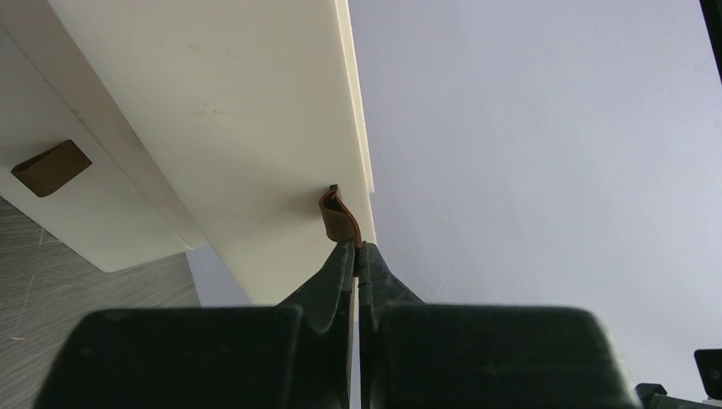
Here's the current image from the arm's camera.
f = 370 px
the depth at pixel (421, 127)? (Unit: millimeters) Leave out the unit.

587

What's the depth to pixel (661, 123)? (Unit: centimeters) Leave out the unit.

63.0

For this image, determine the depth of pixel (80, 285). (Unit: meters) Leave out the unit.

0.283

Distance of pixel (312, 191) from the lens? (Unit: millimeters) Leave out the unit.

156

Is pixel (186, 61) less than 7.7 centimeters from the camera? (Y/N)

N.

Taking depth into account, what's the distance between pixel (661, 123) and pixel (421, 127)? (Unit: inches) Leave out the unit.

16.8

